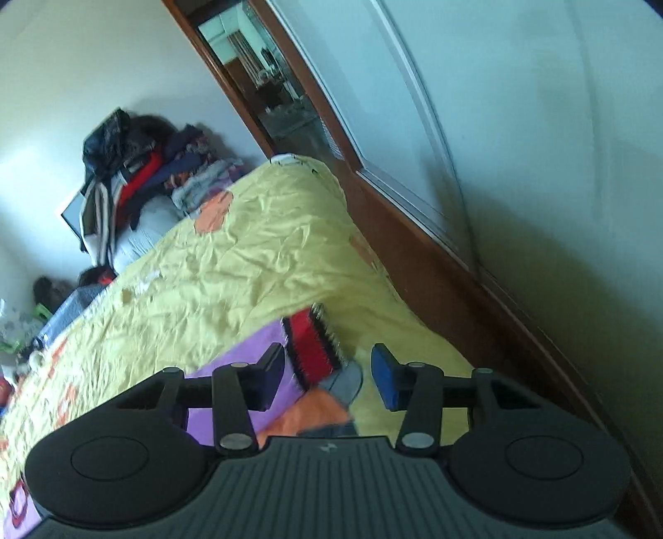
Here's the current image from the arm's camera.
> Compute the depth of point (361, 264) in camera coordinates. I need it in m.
0.247 metres.
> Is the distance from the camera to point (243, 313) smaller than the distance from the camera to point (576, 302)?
Yes.
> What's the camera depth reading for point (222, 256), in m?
0.337 metres.
